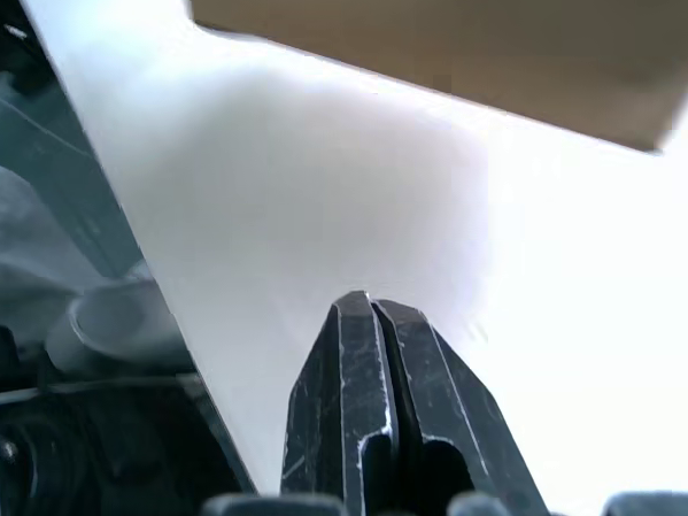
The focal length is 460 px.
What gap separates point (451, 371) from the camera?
0.067 m

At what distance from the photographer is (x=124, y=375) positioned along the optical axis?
41.6 cm

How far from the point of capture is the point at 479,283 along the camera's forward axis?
6.19 inches

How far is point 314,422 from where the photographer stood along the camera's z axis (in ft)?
0.197

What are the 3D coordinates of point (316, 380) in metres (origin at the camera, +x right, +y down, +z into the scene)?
(-0.004, 0.018, 0.066)

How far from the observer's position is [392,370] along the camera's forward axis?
0.068 m

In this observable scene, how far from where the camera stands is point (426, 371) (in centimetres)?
6.6

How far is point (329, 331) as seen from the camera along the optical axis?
7.5cm

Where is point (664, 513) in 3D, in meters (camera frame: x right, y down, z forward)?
(0.031, 0.025, 0.044)

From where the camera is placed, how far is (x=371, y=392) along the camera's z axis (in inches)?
2.43

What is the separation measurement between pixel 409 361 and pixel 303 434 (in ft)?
0.062

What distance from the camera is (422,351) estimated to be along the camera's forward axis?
2.76 inches

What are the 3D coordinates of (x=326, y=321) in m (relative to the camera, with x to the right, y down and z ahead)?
(-0.003, 0.011, 0.078)

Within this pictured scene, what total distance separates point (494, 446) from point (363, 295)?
0.116 feet
